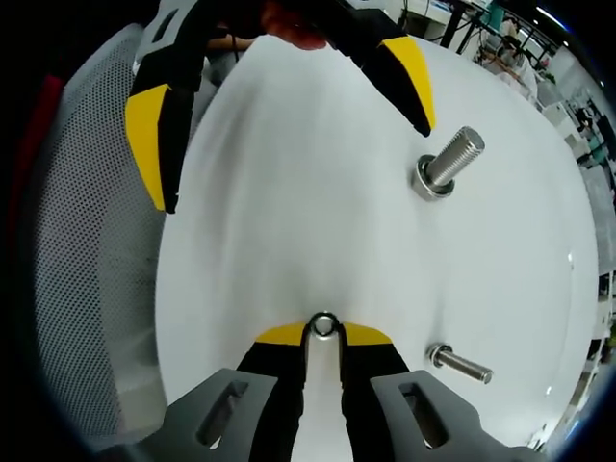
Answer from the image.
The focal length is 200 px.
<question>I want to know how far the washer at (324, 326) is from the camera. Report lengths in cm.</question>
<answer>Its depth is about 12.1 centimeters.</answer>
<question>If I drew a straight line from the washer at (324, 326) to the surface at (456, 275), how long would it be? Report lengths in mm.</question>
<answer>That's roughly 107 millimeters.</answer>
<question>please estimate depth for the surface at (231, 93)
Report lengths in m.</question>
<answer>It's about 0.172 meters away.</answer>
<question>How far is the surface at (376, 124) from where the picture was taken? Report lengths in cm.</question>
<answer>The surface at (376, 124) sits about 15.9 centimeters away.</answer>
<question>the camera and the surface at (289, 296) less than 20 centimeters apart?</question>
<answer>yes</answer>
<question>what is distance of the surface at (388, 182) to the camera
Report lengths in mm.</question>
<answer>The depth is 145 millimeters.</answer>
